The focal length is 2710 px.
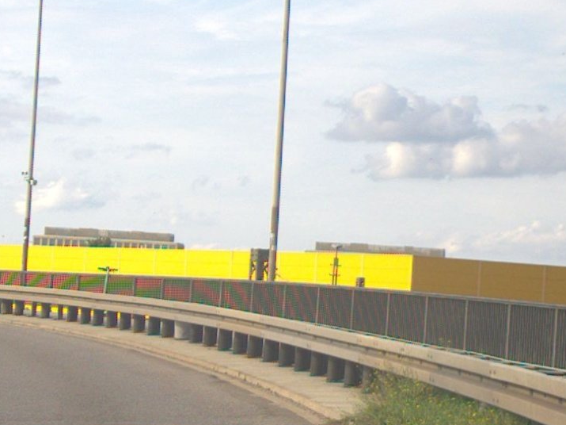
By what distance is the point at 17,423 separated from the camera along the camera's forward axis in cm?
2405

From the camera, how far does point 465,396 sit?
23210mm

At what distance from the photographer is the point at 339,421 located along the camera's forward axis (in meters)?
25.3

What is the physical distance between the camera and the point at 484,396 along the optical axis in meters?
22.3

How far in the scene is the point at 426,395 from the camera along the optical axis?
76.5ft
